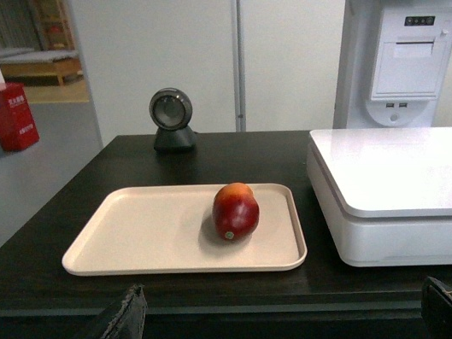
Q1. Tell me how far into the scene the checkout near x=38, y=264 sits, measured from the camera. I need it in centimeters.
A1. about 43.6 centimeters

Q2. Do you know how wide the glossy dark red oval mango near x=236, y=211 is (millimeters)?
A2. about 65 millimeters

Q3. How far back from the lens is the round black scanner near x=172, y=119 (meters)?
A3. about 0.748 meters

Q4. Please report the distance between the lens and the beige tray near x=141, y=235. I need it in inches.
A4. about 19.0 inches

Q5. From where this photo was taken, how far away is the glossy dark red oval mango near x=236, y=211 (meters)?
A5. about 0.441 meters

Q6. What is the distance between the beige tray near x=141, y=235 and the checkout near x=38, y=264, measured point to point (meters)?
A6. about 0.131 meters

